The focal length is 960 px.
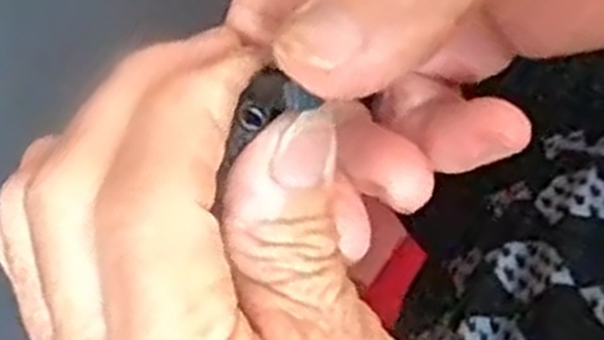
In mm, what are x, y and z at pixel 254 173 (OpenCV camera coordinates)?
(-9, 1, 183)

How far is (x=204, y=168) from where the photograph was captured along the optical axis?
0.552 feet

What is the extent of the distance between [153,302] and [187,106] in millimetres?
36

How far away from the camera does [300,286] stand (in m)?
0.181

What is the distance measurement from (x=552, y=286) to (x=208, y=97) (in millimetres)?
171

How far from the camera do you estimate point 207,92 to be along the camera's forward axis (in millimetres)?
174

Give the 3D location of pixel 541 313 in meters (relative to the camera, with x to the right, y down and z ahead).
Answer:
(0.071, 0.043, 0.312)

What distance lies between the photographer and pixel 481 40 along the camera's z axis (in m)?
0.231

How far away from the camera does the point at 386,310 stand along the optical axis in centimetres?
37.7

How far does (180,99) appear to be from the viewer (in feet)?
0.564

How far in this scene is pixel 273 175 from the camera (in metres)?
0.183

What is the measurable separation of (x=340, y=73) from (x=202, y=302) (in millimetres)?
46

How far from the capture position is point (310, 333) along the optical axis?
0.576 feet

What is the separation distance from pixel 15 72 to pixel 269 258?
0.106 meters

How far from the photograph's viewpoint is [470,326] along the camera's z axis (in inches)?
12.85

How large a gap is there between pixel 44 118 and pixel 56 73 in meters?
0.013

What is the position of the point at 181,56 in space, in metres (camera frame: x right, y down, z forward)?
(-0.024, -0.022, 0.187)
